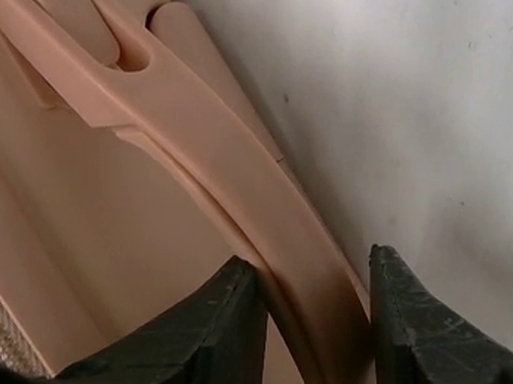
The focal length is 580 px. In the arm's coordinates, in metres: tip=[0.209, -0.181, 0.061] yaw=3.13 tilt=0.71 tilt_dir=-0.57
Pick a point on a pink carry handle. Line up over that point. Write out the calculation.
Pink carry handle: at (163, 95)
Where the gripper would land: (422, 173)
Gap right in the image ≈ -0.027 m
Gap up in the image ≈ 0.044 m
Image right, in the arm's axes = (cos(yaw), sin(yaw)) = (cos(3.13), sin(3.13)) = (-1.000, 0.012)
Image up, in the arm's axes = (-sin(yaw), cos(yaw)) = (-0.012, -1.000)
Move = gap right × image right + gap up × image up = -0.027 × (-1.000, 0.012) + 0.044 × (-0.012, -1.000) = (0.026, -0.044) m
Goal = tip + move = (0.209, -0.181) + (0.026, -0.044) = (0.235, -0.225) m
Length of the move = √(0.026² + (-0.044)²) = 0.051 m
Already lined up (within 0.02 m)? 0.051 ≥ 0.02, so no
